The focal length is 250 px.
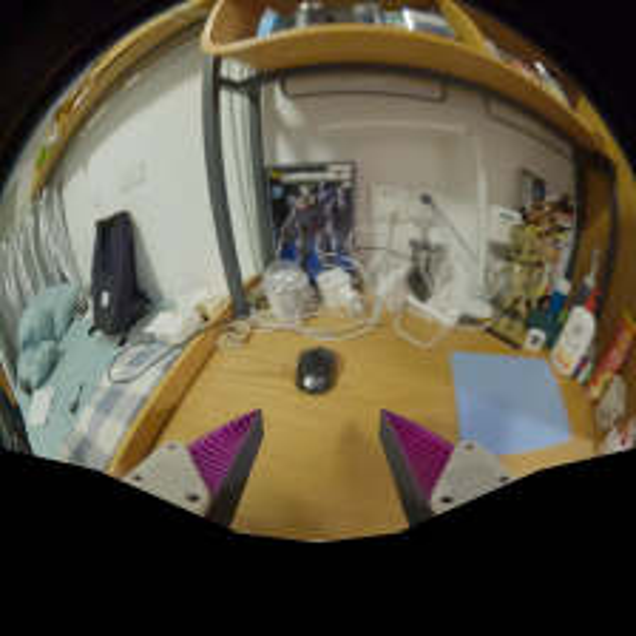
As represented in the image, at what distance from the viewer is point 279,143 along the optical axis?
492mm

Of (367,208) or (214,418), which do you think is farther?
(367,208)

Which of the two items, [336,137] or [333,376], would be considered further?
[336,137]

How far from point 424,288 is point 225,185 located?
0.420 metres

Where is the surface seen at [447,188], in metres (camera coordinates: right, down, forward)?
(0.296, -0.295, 0.459)

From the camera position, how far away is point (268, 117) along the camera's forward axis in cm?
45.2

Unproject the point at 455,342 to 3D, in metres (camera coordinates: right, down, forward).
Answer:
(0.269, 0.049, 0.434)

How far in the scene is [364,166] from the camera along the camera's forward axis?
1.585 feet

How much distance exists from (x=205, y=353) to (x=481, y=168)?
65.8 cm

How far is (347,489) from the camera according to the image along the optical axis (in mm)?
244

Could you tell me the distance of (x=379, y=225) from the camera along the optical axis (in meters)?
0.560

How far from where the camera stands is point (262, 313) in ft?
1.773

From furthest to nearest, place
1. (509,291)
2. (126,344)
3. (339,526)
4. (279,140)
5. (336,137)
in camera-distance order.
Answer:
(126,344)
(279,140)
(336,137)
(509,291)
(339,526)

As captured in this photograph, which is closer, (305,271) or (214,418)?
(214,418)

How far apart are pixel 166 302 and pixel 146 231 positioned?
0.317 metres

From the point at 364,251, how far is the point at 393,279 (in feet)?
0.546

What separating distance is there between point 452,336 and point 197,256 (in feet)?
2.571

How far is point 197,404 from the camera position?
1.175 ft

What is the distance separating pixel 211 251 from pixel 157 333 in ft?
1.035

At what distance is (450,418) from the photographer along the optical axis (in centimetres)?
30.5

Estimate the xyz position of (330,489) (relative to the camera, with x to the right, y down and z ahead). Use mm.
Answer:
(15, 207, 245)

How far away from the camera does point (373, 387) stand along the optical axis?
1.214ft

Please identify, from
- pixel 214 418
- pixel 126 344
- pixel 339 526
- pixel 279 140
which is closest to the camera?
pixel 339 526
